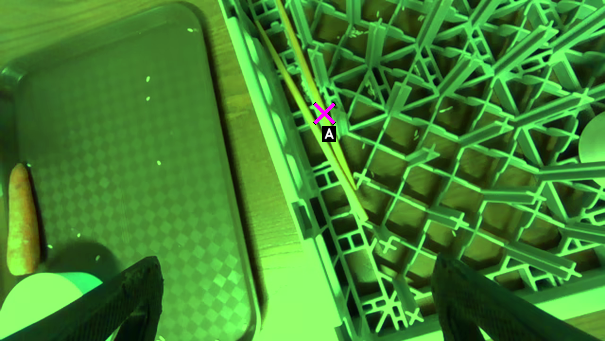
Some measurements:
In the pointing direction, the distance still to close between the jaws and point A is 23.4 centimetres.
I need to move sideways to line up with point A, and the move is 2.4 centimetres to the right.
